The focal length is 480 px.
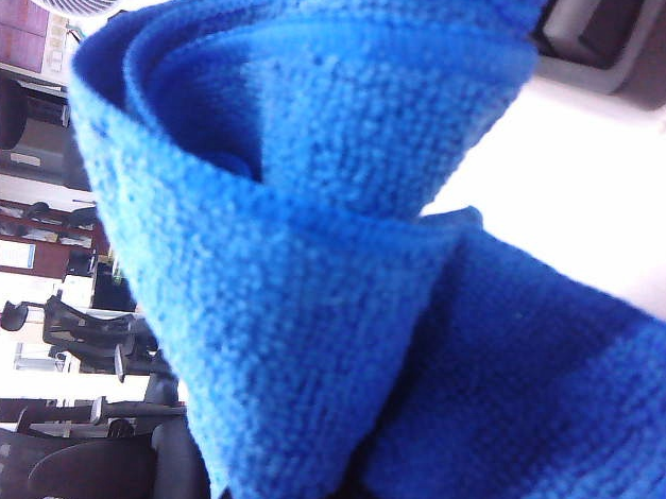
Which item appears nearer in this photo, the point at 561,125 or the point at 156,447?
the point at 561,125

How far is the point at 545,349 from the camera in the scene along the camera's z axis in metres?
0.082

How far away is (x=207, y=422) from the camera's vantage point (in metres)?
0.083

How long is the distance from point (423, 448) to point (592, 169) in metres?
0.094

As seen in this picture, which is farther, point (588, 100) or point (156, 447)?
point (156, 447)

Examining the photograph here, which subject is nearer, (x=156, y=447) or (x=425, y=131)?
(x=425, y=131)

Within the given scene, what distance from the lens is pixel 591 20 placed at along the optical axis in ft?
0.357

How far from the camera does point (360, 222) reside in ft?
0.229

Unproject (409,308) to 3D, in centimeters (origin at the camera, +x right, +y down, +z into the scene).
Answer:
(1.3, 1.0, 7.9)

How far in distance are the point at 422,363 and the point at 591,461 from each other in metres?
0.029

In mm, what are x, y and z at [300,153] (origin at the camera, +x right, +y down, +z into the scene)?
(-5, -15, 76)

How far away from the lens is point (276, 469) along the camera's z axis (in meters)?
0.080

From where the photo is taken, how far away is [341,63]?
0.070 m

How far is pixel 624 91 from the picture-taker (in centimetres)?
11.1

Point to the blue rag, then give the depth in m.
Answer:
(312,271), 0.070 m

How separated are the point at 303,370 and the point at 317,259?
1.9 cm

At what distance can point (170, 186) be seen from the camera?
0.222ft
